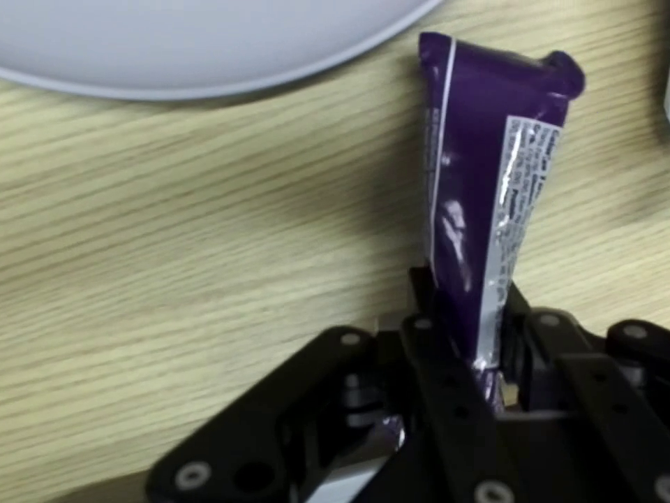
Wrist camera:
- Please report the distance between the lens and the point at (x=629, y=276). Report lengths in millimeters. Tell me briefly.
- Looks like 198 mm.
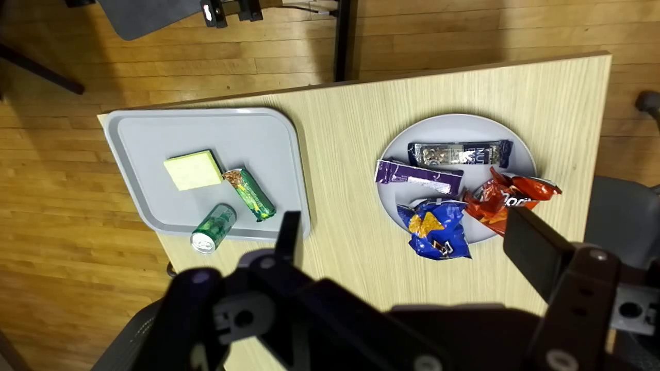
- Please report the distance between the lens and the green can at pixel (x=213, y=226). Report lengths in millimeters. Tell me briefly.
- Looks like 753 mm.
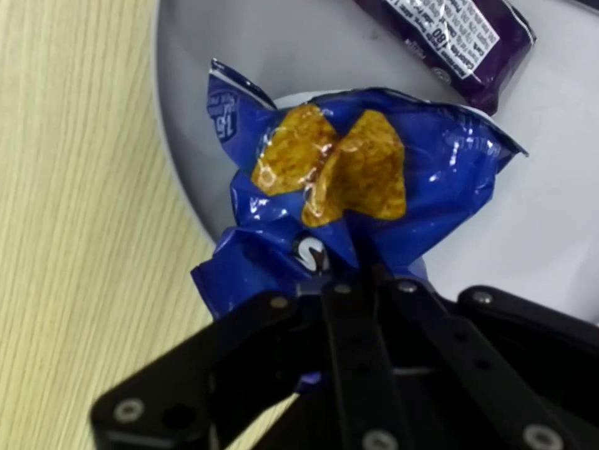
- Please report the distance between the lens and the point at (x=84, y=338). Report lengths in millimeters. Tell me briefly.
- Looks like 228 mm.
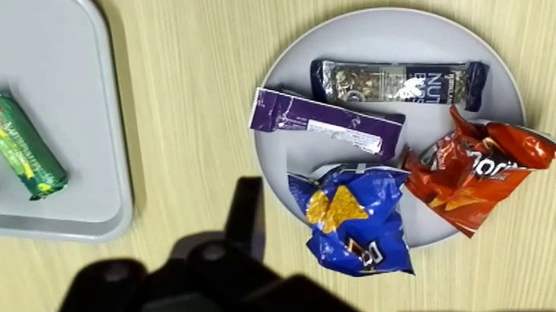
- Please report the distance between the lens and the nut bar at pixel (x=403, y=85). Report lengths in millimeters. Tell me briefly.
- Looks like 499 mm.
